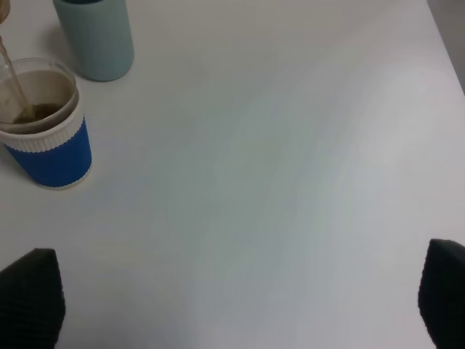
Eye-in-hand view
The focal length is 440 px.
For alignment with the blue-banded cup at pixel (47,138), the direction of travel is left.
The horizontal and vertical correction to target the tall teal cup at pixel (94,35) is 129 millimetres left and 39 millimetres up.
To be level with the blue-banded cup at pixel (47,138), the gripper must still advance 203 millimetres.
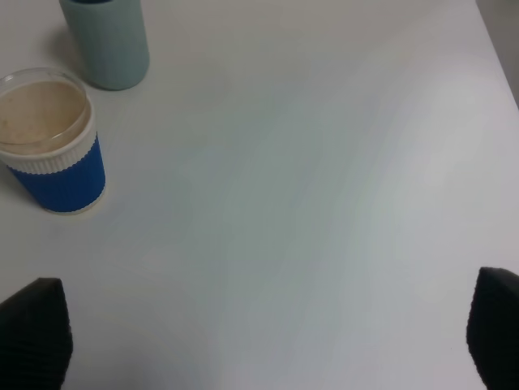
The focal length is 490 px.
For alignment with the tall teal cup, the direction of travel is left.
To be level with the tall teal cup, the gripper must still advance 334 millimetres.
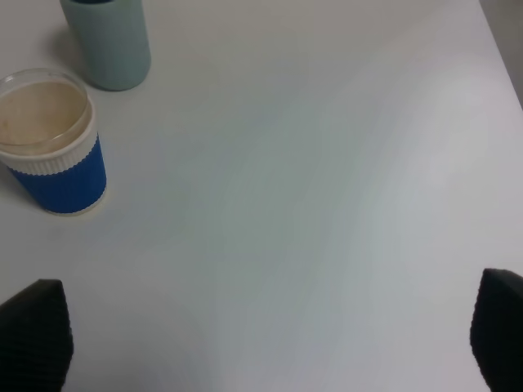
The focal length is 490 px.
For alignment with the blue-banded cup at pixel (53,142), the direction of travel is left.
To be level with the blue-banded cup at pixel (53,142), the gripper must still advance 203 millimetres.
